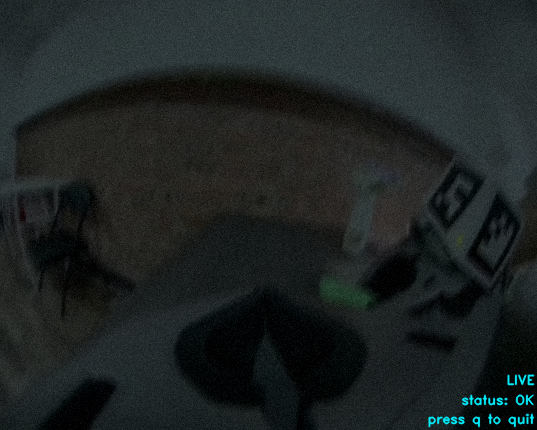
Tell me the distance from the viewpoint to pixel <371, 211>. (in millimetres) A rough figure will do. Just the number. 570
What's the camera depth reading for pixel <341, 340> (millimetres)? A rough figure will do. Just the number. 52
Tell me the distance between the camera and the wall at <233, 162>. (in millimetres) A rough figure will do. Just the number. 738
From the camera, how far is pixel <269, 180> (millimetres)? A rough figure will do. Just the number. 763
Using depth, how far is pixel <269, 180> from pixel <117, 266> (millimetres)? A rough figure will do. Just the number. 1261
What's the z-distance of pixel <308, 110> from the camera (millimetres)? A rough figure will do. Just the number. 687
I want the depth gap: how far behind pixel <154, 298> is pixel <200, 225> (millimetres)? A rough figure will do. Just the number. 602
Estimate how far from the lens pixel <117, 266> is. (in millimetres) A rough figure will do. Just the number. 868
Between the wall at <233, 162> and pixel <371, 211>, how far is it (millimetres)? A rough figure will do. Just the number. 647
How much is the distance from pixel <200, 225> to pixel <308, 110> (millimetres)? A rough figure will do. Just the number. 821
